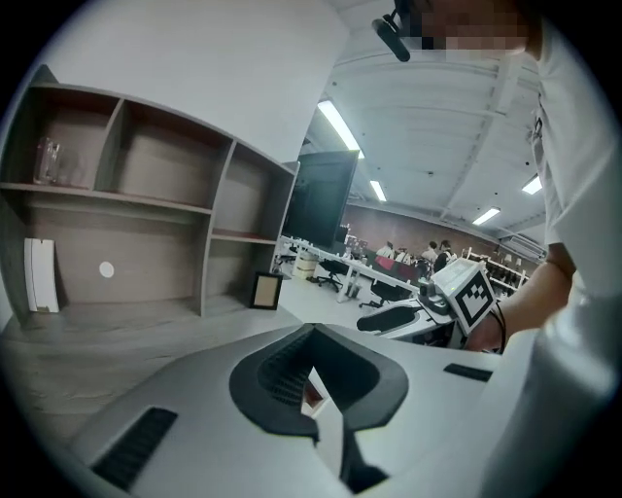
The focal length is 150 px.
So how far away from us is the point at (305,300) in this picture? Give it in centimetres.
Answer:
239
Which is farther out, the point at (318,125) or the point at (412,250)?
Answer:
point at (412,250)
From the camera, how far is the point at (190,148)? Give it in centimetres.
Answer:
32
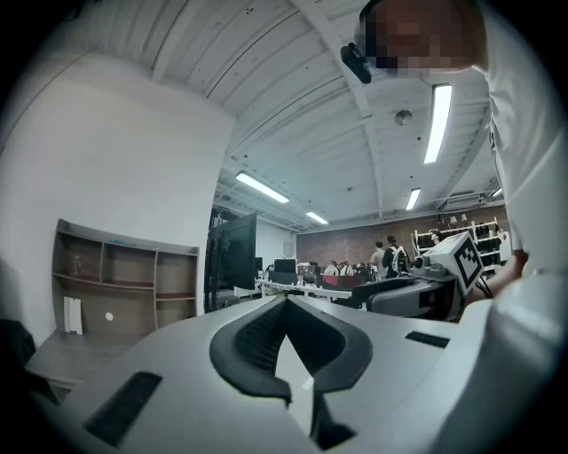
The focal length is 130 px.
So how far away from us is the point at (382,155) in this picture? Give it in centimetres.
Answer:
180
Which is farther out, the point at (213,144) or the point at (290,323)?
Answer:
point at (213,144)
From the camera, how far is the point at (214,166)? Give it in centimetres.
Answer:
107
